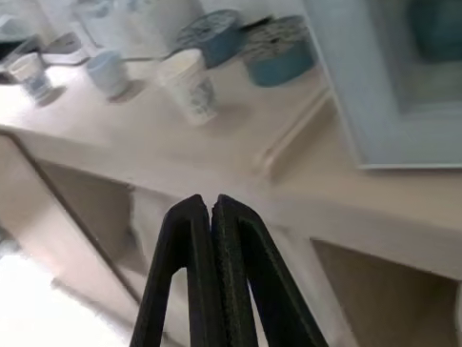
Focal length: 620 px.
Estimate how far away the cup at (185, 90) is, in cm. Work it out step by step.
Physical span ≈ 11.5 cm
Edges: (174, 54), (197, 125)
Span in pixels = √((197 − 174)² + (125 − 54)²) = 75 px
Depth = focal length × physical span / span in pixels = 620 × 11.5 / 75 = 95.1 cm
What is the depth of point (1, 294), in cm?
273.7
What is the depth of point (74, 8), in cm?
133.7
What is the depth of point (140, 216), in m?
1.574
